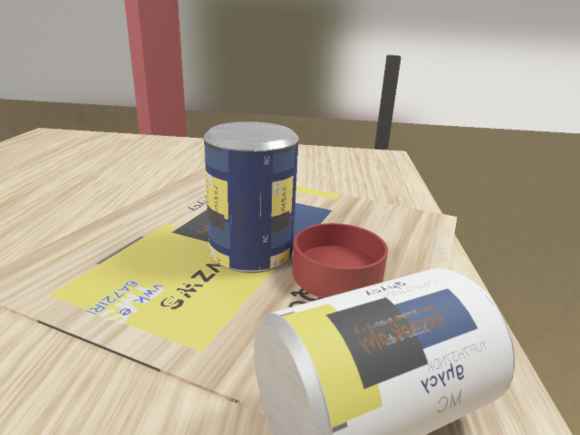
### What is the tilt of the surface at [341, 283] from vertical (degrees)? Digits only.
0

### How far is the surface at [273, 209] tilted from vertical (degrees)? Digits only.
0

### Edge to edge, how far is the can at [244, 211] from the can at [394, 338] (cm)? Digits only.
10.9

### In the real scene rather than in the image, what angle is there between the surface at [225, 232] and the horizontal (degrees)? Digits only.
90

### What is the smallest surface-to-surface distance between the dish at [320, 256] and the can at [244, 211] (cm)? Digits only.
0.5

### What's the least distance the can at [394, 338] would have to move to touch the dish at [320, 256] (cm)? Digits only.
5.0

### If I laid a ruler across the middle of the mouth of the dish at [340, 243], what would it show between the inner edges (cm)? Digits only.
7.1

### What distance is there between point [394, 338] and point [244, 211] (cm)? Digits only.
16.9

